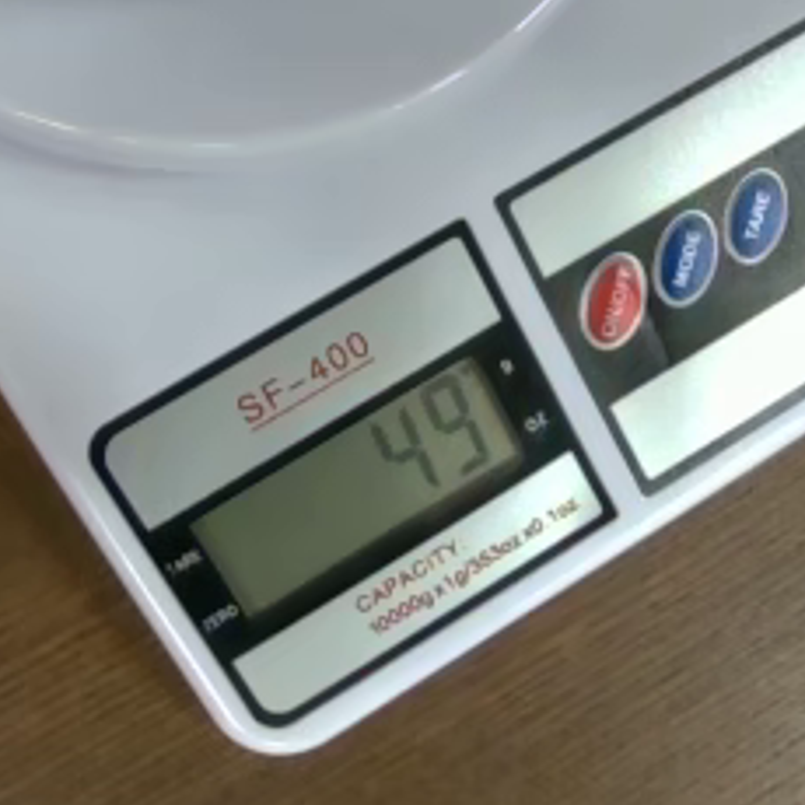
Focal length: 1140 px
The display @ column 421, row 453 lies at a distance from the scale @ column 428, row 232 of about 3 centimetres.
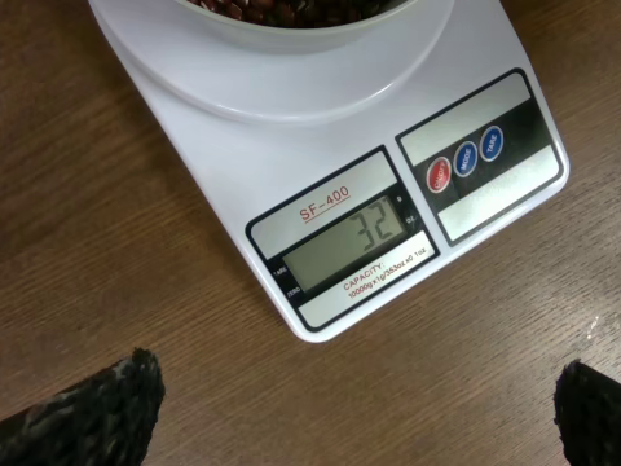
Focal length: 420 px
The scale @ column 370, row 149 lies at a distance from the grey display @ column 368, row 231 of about 3 centimetres.
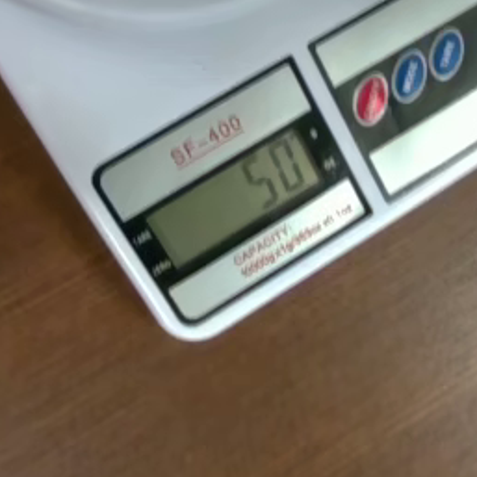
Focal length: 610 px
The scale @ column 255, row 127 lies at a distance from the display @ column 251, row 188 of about 2 centimetres.
